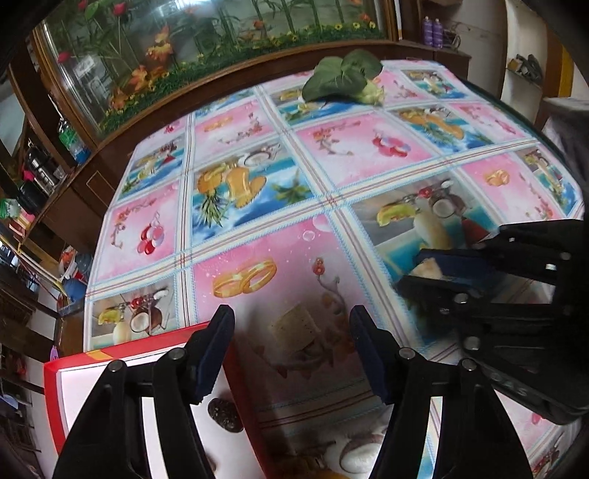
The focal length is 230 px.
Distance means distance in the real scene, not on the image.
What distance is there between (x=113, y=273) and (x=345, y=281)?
0.229 m

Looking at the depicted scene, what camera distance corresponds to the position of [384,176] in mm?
184

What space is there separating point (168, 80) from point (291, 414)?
1.166 metres

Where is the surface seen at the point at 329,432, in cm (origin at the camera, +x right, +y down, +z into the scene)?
(2.1, 10.2, 9.6)

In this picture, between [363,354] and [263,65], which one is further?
[263,65]

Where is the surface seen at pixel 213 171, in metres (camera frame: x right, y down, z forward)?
(-0.091, -0.089, 0.241)

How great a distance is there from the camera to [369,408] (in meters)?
0.099

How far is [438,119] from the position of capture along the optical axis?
0.733ft

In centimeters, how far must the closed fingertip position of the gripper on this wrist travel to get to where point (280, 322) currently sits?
1.5

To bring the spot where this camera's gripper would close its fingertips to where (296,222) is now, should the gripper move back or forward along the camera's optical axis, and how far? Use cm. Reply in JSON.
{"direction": "forward", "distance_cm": 4.6}

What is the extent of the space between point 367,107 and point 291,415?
1.137 feet

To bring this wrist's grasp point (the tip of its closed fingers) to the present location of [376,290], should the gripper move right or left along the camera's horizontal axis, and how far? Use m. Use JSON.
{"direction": "right", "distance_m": 0.053}

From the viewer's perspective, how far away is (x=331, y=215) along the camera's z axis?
0.173 metres

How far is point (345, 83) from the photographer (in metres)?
0.243

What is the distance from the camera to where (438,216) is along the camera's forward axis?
0.497ft

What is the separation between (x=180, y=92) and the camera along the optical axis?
0.718m

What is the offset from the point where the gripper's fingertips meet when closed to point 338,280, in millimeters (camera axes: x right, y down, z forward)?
(30, -14, 14)

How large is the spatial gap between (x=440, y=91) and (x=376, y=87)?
0.178m

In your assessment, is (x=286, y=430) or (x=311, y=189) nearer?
(x=286, y=430)

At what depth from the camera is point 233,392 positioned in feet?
0.313

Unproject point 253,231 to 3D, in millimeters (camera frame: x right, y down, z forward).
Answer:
(-31, -14, 180)

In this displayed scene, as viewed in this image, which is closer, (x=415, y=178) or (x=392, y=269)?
(x=392, y=269)

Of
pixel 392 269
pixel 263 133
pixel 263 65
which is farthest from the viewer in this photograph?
pixel 263 65

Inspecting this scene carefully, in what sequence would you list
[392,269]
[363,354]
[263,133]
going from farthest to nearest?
1. [263,133]
2. [392,269]
3. [363,354]

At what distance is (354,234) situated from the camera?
16.0cm

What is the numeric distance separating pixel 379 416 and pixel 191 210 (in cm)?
23.3

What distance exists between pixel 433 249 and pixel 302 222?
0.331 feet
